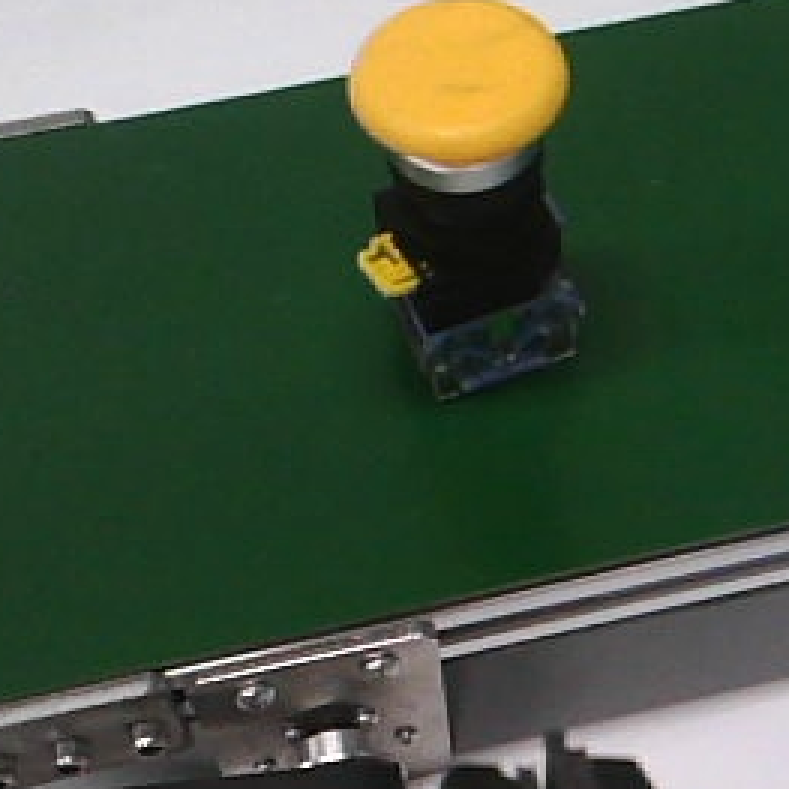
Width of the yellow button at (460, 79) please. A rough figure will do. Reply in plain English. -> About 38 millimeters.
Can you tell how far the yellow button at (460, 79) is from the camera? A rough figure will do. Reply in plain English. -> It's roughly 256 millimeters from the lens.
